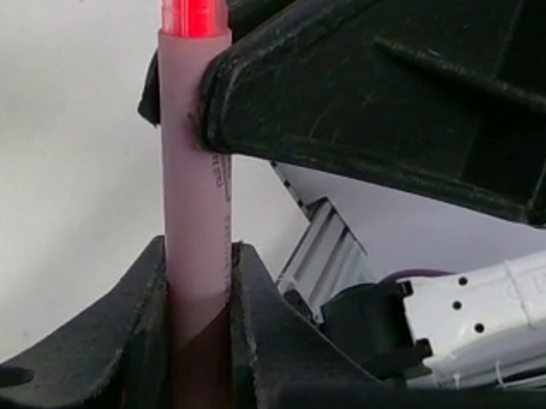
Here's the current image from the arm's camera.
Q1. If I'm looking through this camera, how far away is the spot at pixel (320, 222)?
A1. 81.2 centimetres

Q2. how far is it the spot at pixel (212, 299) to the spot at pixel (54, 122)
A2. 44.7 centimetres

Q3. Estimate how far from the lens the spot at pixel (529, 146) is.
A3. 13.8 centimetres

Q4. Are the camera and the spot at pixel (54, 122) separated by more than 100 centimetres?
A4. no

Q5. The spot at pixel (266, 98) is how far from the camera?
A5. 10.2 centimetres

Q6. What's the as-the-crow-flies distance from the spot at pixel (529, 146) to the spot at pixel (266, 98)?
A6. 6.4 centimetres

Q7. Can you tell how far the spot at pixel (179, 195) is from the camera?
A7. 10.5 centimetres

